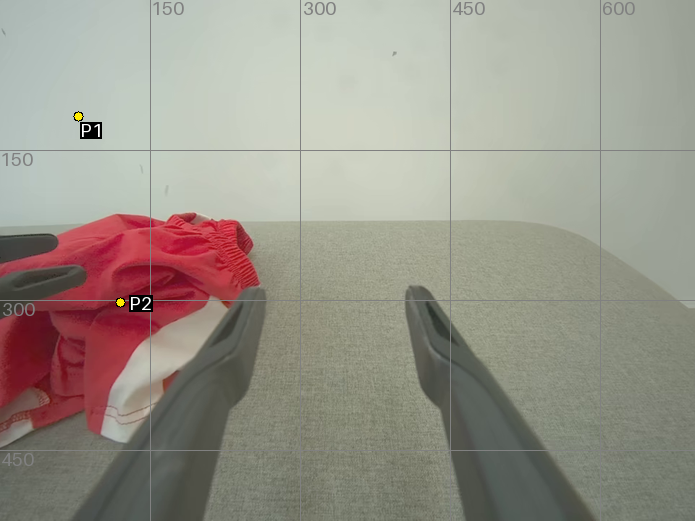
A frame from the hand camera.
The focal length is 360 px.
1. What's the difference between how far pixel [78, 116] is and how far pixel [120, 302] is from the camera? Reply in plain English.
By about 333 mm.
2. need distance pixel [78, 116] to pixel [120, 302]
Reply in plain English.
approx 490 mm
